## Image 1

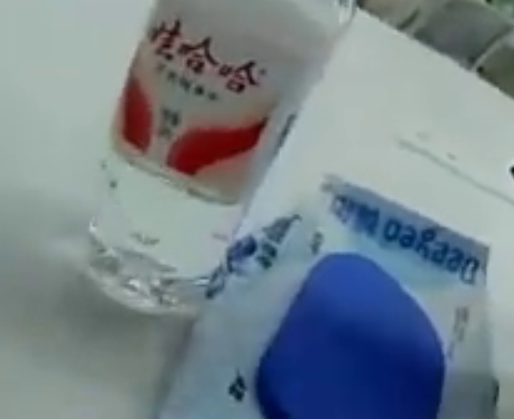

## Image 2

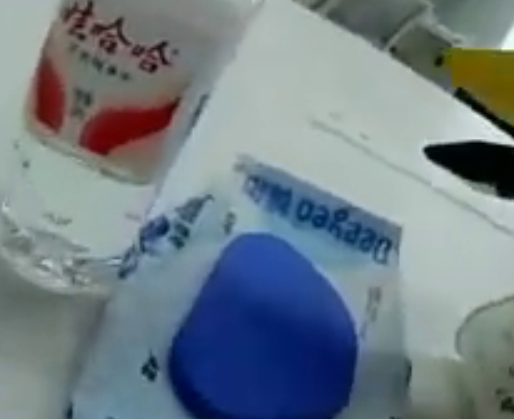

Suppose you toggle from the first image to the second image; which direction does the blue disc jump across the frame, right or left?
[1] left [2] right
1
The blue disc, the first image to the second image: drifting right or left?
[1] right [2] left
2
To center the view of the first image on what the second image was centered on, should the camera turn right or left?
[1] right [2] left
1
